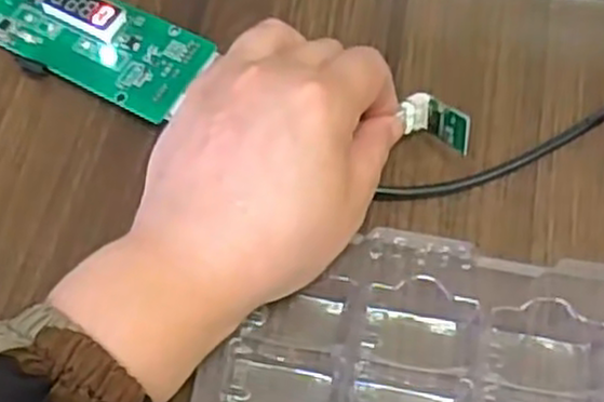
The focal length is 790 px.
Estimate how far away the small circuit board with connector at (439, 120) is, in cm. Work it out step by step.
Edges: (400, 109), (470, 132)
True span ≈ 2.9 cm
Span in pixels = √((470 − 400)² + (132 − 109)²) = 74 px
Distance from the camera = focal length × true span / span in pixels = 790 × 2.9 / 74 = 31.0 cm
